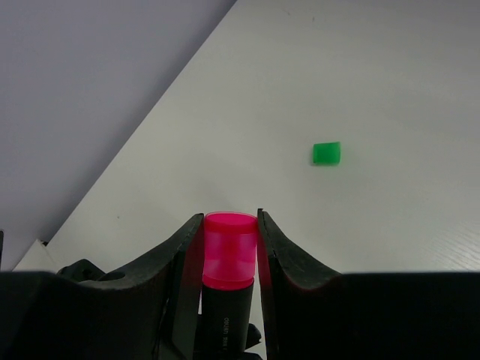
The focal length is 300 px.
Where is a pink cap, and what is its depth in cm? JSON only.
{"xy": [230, 232], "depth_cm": 13.7}
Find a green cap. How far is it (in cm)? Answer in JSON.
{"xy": [327, 151], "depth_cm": 34.7}
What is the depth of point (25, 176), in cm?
46.2
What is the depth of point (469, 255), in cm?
26.3
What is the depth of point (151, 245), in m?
0.411
